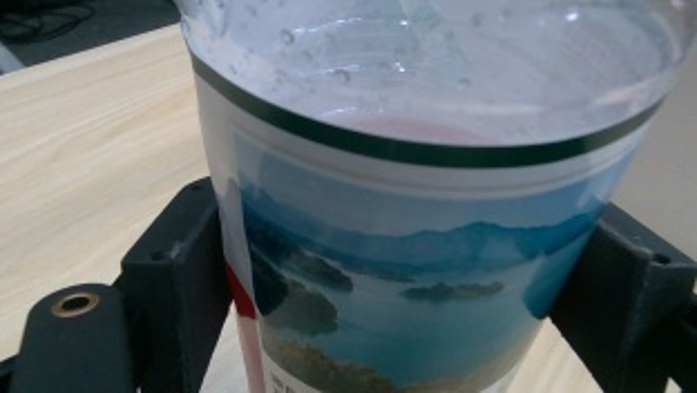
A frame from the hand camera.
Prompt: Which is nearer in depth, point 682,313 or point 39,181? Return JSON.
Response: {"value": "point 682,313"}

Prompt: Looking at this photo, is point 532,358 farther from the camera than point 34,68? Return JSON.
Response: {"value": false}

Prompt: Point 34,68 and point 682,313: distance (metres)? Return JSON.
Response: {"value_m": 0.401}

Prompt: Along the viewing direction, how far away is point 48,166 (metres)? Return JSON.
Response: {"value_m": 0.266}

